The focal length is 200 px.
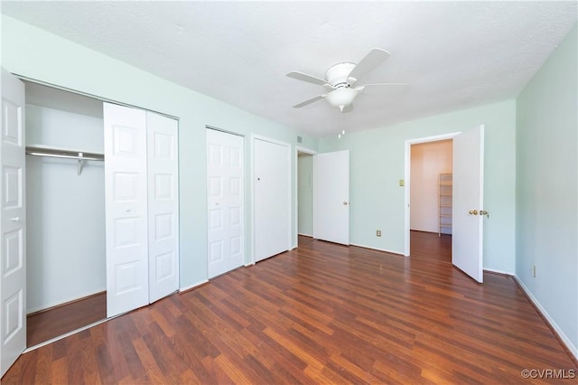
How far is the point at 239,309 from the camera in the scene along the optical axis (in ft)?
6.51

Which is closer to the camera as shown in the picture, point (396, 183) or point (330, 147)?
point (396, 183)

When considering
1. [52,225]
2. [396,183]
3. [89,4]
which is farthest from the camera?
[396,183]

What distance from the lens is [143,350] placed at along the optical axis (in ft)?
4.91

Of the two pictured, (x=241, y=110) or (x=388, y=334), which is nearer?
(x=388, y=334)

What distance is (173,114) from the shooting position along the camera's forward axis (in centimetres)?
221

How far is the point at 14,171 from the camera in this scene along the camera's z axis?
55.1 inches

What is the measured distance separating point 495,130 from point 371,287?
2.75m

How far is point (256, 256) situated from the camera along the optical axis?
10.5 ft

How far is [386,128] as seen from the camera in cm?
368

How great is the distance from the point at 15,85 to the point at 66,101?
54 centimetres

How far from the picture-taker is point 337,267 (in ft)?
9.78

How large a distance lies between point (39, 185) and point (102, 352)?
5.76 ft

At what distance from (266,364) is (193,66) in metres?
2.56

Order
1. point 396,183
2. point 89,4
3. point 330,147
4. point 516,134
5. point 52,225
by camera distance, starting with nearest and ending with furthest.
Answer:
point 89,4 → point 52,225 → point 516,134 → point 396,183 → point 330,147

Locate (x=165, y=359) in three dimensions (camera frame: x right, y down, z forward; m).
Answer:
(-0.88, 1.19, 1.42)

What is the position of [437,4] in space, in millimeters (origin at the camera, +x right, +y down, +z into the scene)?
(928, -1176, 1240)

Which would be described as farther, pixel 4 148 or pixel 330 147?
pixel 330 147

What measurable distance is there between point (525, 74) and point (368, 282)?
276 cm

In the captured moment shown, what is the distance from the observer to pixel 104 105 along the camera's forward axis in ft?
5.93

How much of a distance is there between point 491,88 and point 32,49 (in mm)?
4287

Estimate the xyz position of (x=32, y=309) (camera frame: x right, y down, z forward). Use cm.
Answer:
(-250, 114, 194)

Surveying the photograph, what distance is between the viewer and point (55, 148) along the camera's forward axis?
1823mm
